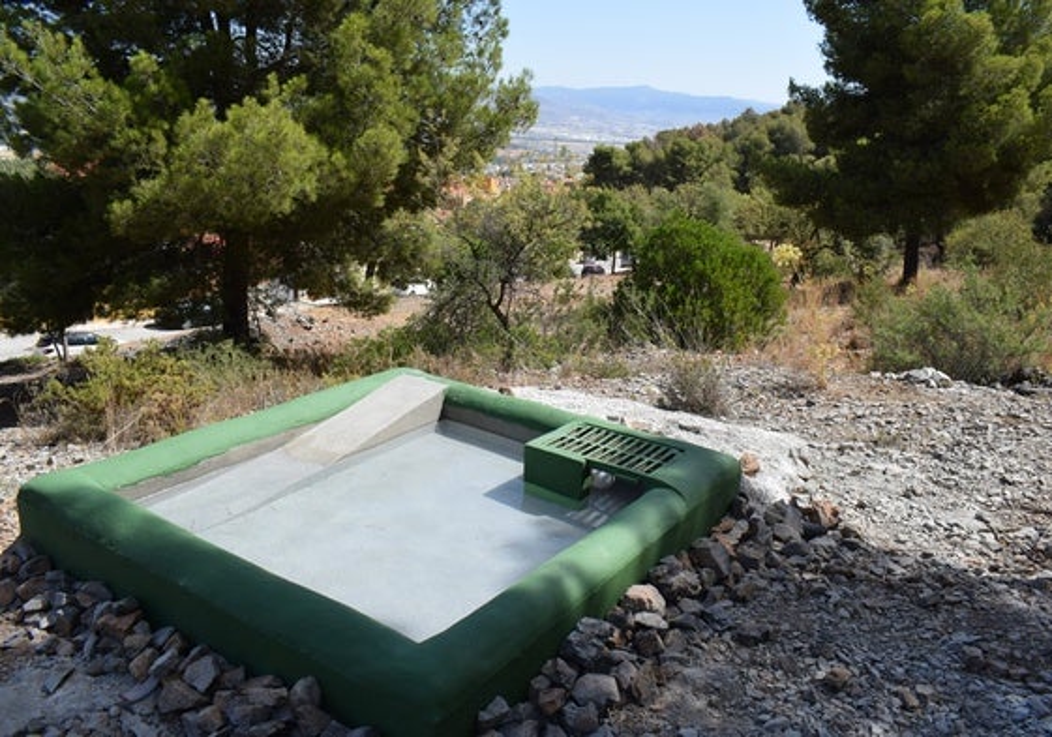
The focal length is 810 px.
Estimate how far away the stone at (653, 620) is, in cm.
281.6
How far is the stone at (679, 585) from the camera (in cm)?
308.0
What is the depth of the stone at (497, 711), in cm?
231.2
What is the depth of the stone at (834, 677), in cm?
260.4
